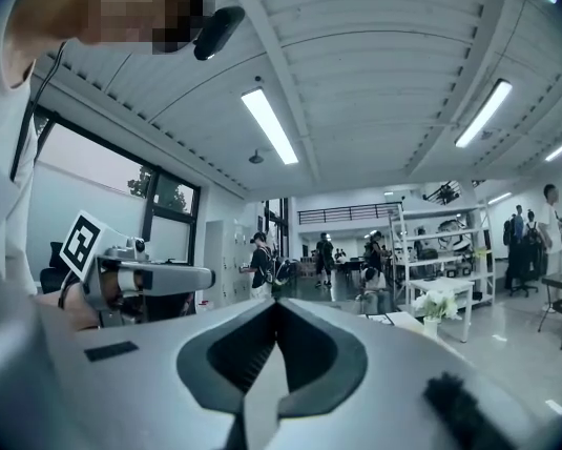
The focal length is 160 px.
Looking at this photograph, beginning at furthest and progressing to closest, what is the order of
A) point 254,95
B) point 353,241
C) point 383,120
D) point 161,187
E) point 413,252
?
point 353,241, point 413,252, point 161,187, point 383,120, point 254,95

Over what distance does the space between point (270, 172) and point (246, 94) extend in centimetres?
200.0

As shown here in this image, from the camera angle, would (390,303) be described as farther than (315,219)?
No

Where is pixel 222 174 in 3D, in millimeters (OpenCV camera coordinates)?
(-1180, -1017, 2950)

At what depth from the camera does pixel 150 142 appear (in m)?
1.560

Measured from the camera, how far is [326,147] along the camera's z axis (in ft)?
7.556

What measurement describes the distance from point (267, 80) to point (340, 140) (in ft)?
4.515

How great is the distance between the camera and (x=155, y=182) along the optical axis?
6.468 ft

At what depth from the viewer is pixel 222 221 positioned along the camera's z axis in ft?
8.187

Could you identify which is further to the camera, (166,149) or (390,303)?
(390,303)

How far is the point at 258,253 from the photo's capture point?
224.4 centimetres

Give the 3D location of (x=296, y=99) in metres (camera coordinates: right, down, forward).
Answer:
(0.156, -1.226, 1.282)

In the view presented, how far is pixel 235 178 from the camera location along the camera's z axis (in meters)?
3.200

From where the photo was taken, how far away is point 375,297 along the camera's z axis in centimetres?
243.3

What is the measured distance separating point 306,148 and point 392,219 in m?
2.102

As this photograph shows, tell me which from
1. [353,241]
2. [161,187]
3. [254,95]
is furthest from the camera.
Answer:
[353,241]

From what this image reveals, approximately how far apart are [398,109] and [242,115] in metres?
1.944

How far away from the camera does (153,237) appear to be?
6.584ft

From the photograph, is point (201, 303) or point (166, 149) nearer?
point (166, 149)

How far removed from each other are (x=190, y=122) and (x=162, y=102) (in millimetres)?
443

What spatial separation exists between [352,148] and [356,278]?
3.908 meters

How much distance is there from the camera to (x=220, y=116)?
161.0 cm

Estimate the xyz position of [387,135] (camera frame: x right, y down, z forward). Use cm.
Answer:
(157.3, -131.5, 186.9)
